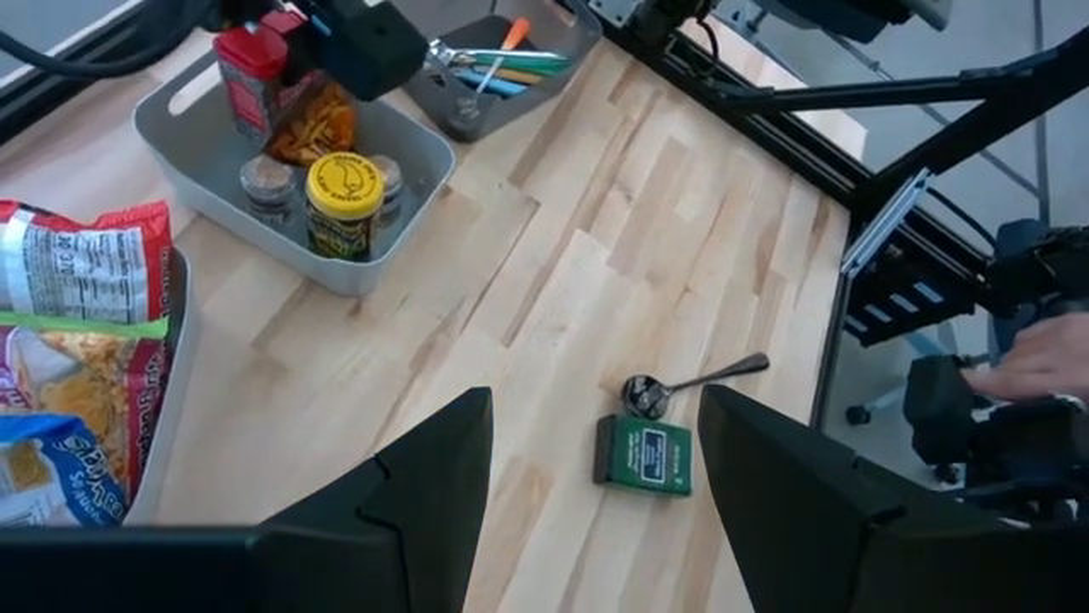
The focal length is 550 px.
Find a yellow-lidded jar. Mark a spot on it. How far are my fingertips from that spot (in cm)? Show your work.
Where the fingertips would meet: at (600, 408), depth ≈ 11.0 cm
Yellow-lidded jar: at (346, 186), depth ≈ 37.3 cm
Ahead = object depth − fingertip depth = 37.3 − 11.0 = 26.3 cm
Right of the fingertips ≈ -14.8 cm
Down from the fingertips ≈ -10.4 cm
Straight-line distance = √(ahead² + right² + down²) = √(26.3² + (-14.8)² + (-10.4)²) = 31.9 cm
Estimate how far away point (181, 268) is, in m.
0.344
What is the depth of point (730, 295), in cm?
61.1
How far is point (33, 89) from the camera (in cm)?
41.3
